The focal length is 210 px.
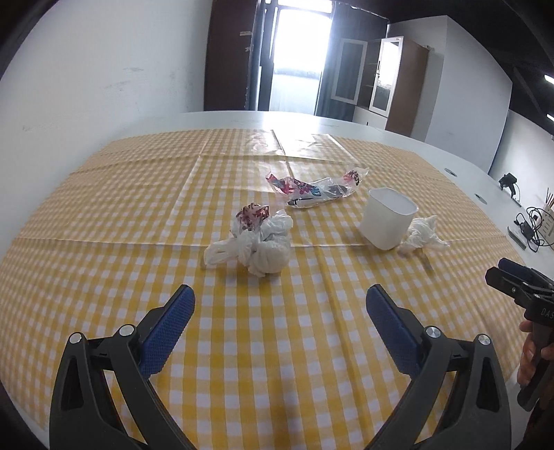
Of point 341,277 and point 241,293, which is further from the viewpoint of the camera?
point 341,277

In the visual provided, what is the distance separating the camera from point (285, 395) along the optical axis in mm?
124

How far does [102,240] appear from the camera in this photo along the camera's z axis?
211mm

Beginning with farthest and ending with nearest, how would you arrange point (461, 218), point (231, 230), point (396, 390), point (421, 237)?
point (461, 218), point (421, 237), point (231, 230), point (396, 390)

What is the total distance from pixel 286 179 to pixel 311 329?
0.202m

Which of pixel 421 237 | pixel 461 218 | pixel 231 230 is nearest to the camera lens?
pixel 231 230

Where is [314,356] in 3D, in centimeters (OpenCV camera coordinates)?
(2.8, 10.3, 15.1)

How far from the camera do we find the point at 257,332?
0.535 ft

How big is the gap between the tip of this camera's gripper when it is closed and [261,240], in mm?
71

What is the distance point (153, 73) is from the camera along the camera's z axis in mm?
751

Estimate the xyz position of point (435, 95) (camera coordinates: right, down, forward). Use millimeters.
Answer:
(1703, -1490, 1516)

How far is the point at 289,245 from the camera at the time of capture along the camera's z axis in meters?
0.202

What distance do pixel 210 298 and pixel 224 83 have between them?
7.485 ft

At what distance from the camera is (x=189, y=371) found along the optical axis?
12.7cm

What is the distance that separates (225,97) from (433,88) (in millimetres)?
2311

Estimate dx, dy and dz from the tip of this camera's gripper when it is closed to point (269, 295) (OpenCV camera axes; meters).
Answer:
(-0.009, 0.026, 0.063)

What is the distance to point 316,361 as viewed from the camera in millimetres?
148

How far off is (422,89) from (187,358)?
290.6cm

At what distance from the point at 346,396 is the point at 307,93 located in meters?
3.644

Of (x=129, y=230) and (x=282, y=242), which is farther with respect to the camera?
(x=129, y=230)

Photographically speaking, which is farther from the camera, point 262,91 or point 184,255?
point 262,91

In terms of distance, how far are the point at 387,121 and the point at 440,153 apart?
1.303 m

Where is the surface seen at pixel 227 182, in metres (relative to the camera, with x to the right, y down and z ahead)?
(-0.088, -0.081, 0.346)

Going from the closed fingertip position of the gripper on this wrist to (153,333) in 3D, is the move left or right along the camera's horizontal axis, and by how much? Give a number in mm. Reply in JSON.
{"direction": "left", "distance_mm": 50}

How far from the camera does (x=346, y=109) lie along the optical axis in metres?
2.773

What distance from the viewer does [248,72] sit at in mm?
1713

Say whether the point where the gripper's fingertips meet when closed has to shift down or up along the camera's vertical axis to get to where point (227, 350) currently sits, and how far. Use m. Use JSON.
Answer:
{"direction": "down", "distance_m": 0.061}
